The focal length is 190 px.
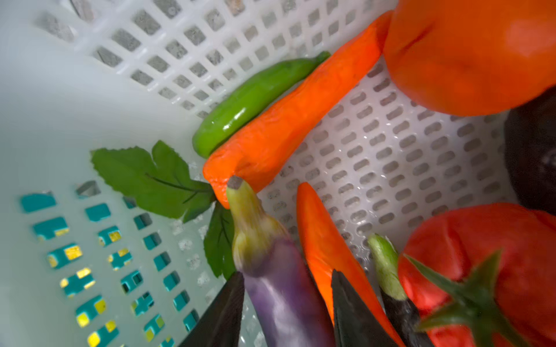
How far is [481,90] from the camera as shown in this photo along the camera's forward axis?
0.073 m

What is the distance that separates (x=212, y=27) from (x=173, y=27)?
0.015m

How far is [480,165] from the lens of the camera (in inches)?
4.75

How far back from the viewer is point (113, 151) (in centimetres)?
9.3

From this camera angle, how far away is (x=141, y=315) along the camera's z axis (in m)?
0.079

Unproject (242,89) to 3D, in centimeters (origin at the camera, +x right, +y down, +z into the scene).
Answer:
(-2.5, -4.5, 11.4)

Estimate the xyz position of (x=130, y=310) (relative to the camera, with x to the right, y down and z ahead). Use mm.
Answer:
(-62, 52, 77)

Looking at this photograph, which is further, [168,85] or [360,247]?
[360,247]

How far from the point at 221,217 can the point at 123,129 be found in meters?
0.066

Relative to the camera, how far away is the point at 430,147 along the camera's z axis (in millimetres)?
124

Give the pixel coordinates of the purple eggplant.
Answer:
(289, 313)

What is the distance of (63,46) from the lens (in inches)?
2.59

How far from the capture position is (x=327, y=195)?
0.136 m

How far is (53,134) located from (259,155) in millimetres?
82

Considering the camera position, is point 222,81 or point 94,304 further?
point 222,81

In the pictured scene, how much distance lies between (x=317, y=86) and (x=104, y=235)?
4.61 inches

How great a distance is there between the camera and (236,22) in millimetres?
85

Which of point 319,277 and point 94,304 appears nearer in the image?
point 94,304
